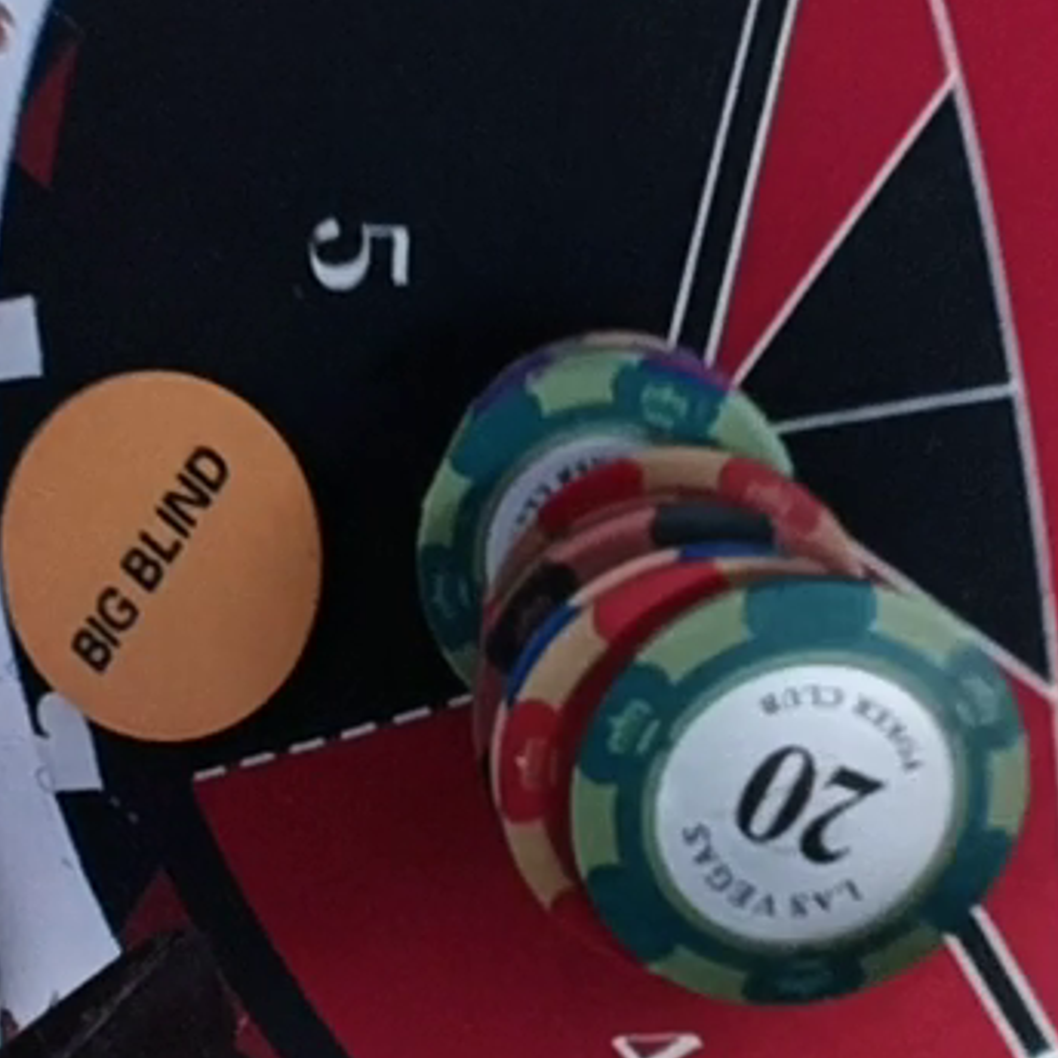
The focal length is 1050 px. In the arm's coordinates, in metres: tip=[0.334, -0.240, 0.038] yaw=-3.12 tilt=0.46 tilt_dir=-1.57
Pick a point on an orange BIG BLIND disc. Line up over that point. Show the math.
Orange BIG BLIND disc: at (158, 555)
Spot straight below the gripper: (654, 873)
Offset right in the image: about -0.064 m
Offset up in the image: about 0.041 m
Image right, in the arm's axes = (cos(yaw), sin(yaw)) = (cos(-3.12), sin(-3.12)) = (-1.000, -0.022)
Image up, in the arm's axes = (-sin(yaw), cos(yaw)) = (0.022, -1.000)
Move = offset right * image right + offset up * image up = -0.064 * (-1.000, -0.022) + 0.041 * (0.022, -1.000) = (0.065, -0.040) m
Target = tip + move = (0.334, -0.240) + (0.065, -0.040) = (0.399, -0.280) m
Distance to move = sqrt(0.065^2 + (-0.040)^2) = 0.076 m
Lined up before the move (within 0.02 m)? 0.076 >= 0.02, so no
